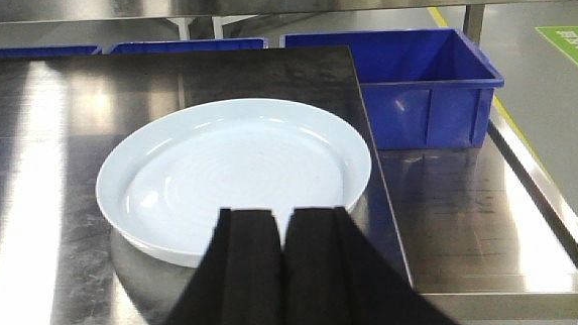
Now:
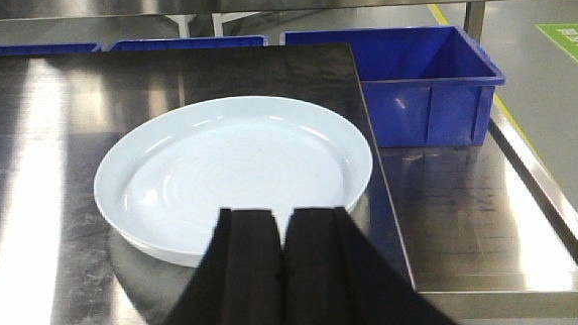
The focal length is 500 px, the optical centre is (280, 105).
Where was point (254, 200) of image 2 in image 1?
[254, 201]
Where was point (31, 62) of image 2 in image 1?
[33, 64]
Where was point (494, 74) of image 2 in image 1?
[493, 76]
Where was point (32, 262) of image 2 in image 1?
[34, 263]
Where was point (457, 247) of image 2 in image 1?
[456, 249]
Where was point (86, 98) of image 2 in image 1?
[87, 100]
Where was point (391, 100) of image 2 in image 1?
[391, 102]
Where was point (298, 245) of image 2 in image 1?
on the gripper
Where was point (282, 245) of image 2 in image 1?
on the gripper
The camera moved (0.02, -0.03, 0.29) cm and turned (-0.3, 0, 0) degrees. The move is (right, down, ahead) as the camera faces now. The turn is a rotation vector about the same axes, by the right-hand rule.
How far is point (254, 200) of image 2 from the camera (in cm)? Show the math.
Match in image 1: (254, 201)
Lens distortion: small
With the camera's turn undone = (254, 201) rotated by (0.3, 0, 0) degrees = (254, 198)
Disparity in y = 198 − 200 = -2 px, too small to triangulate
Depth ≈ 33.9 cm
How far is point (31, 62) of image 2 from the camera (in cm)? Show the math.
Match in image 1: (33, 64)
Lens distortion: small
With the camera's turn undone = (33, 64) rotated by (0.3, 0, 0) degrees = (33, 61)
Disparity in x = 33 − 31 = 2 px, too small to triangulate
Depth ≈ 58.4 cm
